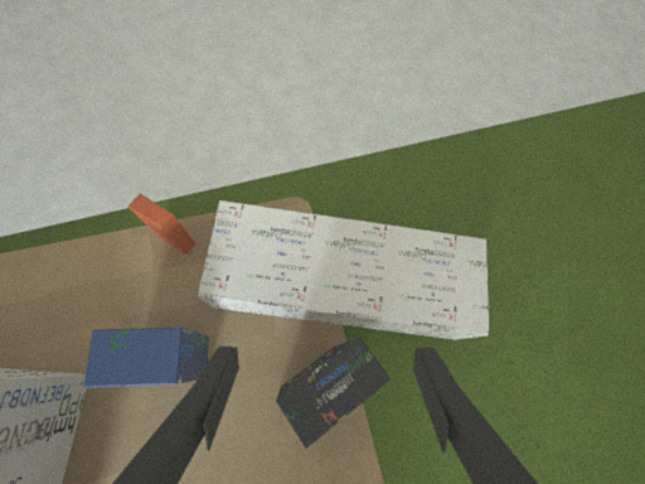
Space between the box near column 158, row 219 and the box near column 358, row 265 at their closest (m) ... 0.03
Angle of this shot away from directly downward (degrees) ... 19
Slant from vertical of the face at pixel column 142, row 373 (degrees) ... 90
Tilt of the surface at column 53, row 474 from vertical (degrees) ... 0
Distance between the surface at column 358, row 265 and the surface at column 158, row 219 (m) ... 0.15
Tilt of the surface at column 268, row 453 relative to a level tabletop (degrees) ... 0
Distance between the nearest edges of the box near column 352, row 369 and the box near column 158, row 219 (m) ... 0.14
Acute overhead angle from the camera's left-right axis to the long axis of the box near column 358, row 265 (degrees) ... 7
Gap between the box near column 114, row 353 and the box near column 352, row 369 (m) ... 0.06
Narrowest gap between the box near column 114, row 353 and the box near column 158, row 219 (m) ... 0.07
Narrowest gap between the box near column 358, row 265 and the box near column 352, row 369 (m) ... 0.02
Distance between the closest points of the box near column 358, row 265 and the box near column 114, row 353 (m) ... 0.02
